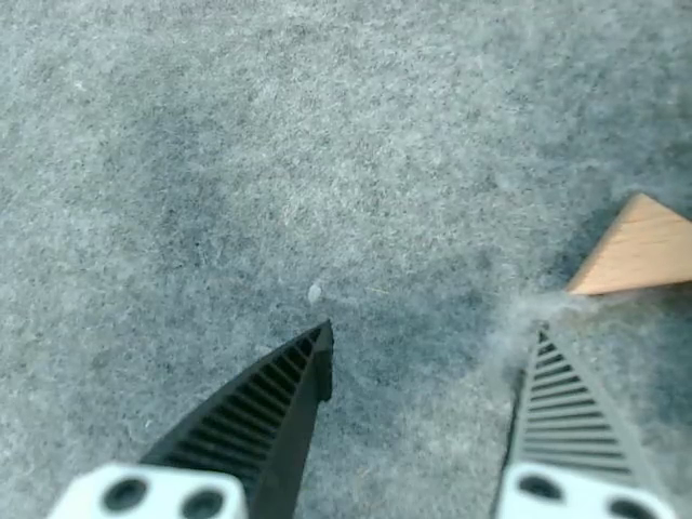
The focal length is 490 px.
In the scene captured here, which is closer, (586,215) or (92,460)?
(586,215)

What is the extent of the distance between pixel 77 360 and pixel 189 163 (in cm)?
7.8

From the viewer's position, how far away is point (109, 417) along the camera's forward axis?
0.161 metres

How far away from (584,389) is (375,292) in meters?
0.065

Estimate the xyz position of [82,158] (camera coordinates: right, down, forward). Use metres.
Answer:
(-0.100, -0.038, 0.186)

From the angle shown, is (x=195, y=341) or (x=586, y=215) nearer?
(x=586, y=215)

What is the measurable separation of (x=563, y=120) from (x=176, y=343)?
0.139m

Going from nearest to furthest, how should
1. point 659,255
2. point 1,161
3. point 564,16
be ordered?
point 659,255 → point 564,16 → point 1,161

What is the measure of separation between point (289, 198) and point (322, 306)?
0.038 m

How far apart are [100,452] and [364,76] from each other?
0.150 meters

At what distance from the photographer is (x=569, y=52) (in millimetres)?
147

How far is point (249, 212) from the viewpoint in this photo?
6.46 inches

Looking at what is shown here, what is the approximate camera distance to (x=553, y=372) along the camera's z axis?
10.2 cm

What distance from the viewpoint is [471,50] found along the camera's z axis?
0.508 ft

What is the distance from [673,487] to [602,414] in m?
0.054

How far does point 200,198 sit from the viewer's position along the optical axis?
0.559ft

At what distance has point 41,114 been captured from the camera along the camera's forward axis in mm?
195

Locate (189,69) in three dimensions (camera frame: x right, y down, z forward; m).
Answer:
(-0.058, -0.070, 0.182)

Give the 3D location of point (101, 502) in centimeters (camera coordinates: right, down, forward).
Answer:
(-3.5, 3.5, 7.1)

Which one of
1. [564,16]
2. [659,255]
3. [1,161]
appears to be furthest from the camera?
[1,161]

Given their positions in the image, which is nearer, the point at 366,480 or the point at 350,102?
the point at 366,480

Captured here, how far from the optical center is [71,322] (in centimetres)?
17.2

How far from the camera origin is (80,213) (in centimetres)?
18.1
